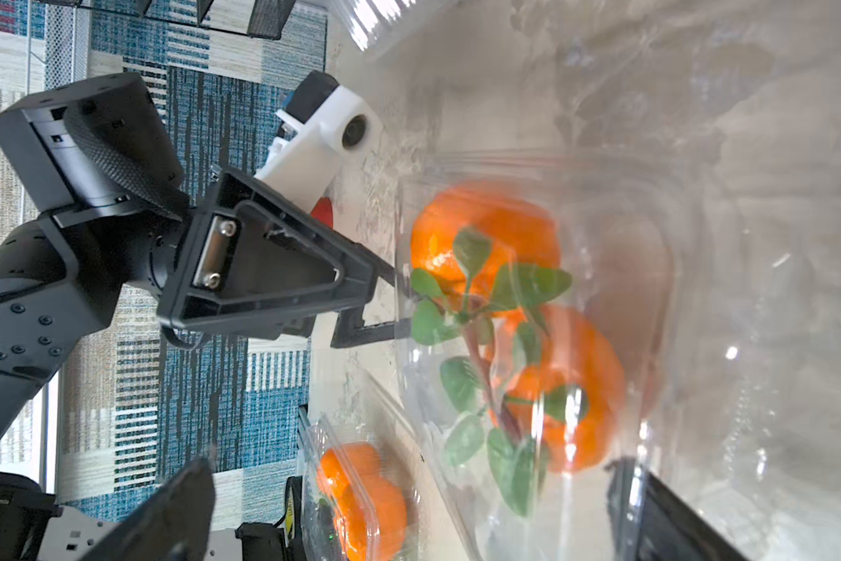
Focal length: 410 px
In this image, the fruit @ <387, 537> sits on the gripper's left.
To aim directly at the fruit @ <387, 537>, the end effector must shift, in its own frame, down.
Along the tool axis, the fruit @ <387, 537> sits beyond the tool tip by 14.0 centimeters.
